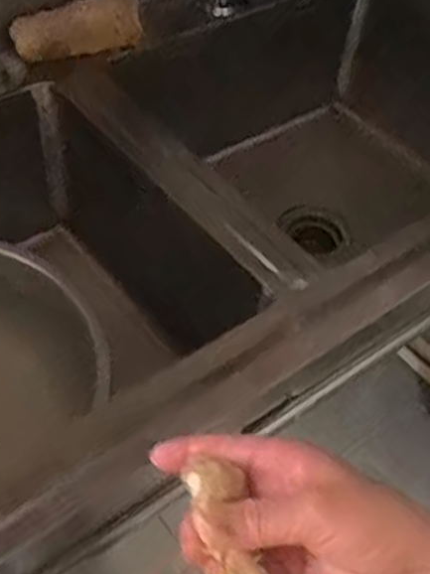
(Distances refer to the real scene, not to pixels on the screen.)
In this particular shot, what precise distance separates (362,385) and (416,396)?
124 millimetres

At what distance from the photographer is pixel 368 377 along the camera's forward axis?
151.4 cm

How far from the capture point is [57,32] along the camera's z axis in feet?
2.881

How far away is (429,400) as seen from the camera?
1.550 m

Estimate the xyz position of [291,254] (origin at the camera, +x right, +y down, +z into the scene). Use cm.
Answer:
(7.4, -3.1, 71.4)

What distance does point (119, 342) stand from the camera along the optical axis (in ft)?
3.314

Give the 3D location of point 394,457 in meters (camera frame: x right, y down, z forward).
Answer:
(0.356, 0.339, 1.464)

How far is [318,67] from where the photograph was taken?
1278 millimetres

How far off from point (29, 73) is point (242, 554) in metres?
0.693

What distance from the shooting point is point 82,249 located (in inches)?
39.92

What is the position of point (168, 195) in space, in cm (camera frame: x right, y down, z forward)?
(-4.9, -9.6, 75.8)

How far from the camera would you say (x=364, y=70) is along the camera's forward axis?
1.471 m

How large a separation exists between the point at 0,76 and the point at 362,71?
85.9 centimetres

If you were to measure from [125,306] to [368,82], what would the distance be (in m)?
0.775

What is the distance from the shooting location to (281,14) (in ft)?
4.151

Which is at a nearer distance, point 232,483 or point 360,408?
point 232,483

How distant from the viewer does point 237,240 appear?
2.327ft

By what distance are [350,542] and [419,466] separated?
47.60 inches

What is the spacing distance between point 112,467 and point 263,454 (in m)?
0.635
